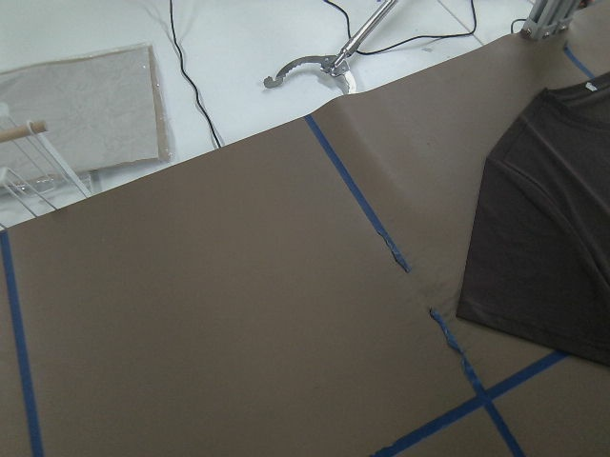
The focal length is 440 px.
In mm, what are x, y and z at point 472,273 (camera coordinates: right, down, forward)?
(185, 48, 493)

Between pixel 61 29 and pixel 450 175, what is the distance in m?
0.779

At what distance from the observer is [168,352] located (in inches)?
18.07

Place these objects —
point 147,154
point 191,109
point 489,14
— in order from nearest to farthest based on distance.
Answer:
point 147,154 < point 191,109 < point 489,14

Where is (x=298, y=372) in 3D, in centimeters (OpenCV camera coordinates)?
(-0.7, 14.3, 44.8)

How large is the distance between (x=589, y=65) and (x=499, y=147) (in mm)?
219

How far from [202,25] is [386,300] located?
66.3cm

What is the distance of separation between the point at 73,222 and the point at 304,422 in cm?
35.5

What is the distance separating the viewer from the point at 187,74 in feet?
2.588

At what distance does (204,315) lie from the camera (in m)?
0.477

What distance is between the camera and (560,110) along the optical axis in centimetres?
59.8

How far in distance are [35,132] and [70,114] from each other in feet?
0.788

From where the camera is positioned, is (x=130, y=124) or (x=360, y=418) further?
(x=130, y=124)

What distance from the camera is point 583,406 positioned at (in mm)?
427

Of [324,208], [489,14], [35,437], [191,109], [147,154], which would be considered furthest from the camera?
[489,14]

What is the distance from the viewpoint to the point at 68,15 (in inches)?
34.13

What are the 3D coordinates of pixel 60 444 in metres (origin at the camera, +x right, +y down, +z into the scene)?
(-0.233, 0.203, 0.420)

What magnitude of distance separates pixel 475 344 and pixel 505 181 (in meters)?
0.213

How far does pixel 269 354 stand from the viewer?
0.456 meters

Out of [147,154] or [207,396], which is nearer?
[207,396]

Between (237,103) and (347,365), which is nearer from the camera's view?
(347,365)

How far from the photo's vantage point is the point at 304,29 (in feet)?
2.768

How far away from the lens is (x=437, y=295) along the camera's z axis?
48.3 cm
